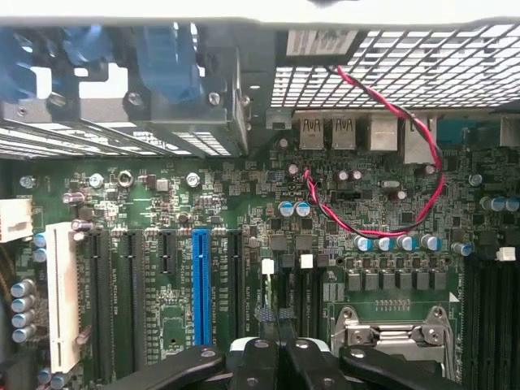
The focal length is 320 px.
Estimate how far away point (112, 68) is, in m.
0.080
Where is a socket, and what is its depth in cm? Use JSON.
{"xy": [398, 338], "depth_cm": 19.0}
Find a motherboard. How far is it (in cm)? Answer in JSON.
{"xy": [244, 203], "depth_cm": 19.1}
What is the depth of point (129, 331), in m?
0.192
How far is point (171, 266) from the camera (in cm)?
18.4
